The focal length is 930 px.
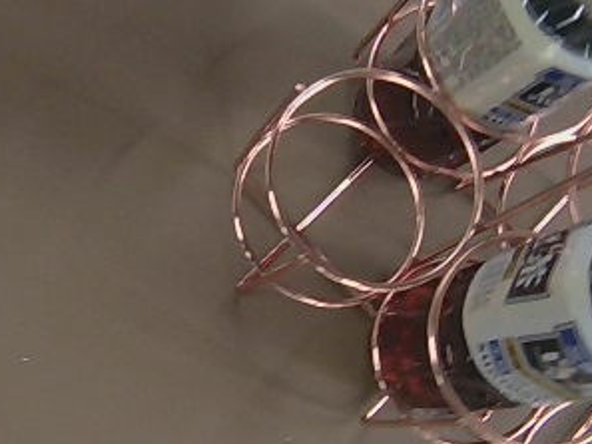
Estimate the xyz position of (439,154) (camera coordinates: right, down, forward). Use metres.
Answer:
(0.075, -0.035, 0.499)

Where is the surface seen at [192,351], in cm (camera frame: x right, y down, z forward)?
(-5.1, 6.4, 45.3)

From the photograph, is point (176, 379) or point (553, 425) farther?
point (553, 425)

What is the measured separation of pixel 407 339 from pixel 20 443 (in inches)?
7.36

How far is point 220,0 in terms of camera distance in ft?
1.61

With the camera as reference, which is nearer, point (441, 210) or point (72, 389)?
point (72, 389)

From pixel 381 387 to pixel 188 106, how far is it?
174 millimetres

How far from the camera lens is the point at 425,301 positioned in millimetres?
431

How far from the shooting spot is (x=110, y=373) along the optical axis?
43.8 centimetres

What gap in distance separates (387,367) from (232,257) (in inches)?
3.73

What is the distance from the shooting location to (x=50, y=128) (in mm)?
452

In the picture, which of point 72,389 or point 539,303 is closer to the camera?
point 539,303

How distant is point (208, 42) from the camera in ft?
1.59

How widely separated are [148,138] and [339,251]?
0.376ft

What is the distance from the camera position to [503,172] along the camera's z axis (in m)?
0.52

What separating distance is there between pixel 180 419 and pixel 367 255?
0.13 metres

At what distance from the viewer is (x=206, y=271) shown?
0.46 meters

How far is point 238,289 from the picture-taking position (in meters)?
0.47

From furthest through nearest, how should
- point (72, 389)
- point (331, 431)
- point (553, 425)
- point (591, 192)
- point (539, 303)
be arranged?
point (591, 192) → point (553, 425) → point (331, 431) → point (72, 389) → point (539, 303)

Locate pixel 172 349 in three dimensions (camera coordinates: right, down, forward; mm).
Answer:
(-61, 63, 449)

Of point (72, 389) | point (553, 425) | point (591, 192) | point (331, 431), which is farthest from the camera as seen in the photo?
point (591, 192)

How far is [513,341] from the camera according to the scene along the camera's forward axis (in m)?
0.36

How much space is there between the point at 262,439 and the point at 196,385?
43 millimetres
